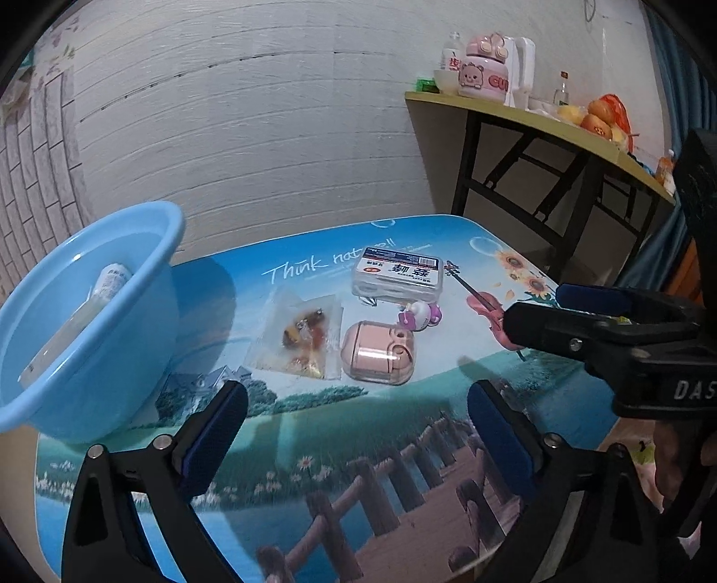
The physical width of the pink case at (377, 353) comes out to five centimetres.
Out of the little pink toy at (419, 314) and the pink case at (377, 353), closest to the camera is the pink case.
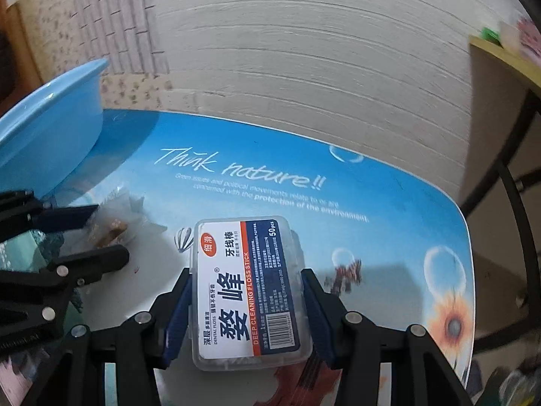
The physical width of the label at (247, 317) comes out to four centimetres.
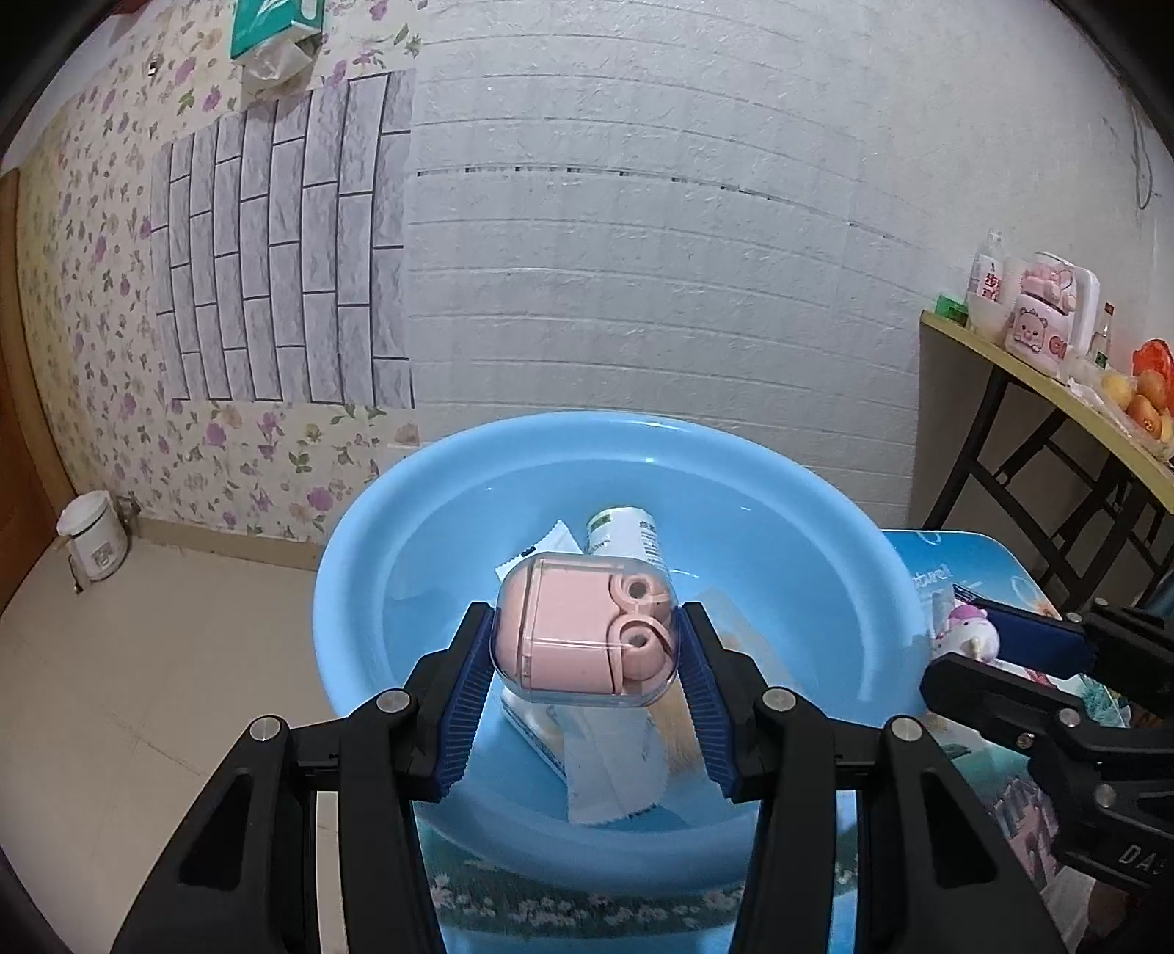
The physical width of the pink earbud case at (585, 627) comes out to four centimetres.
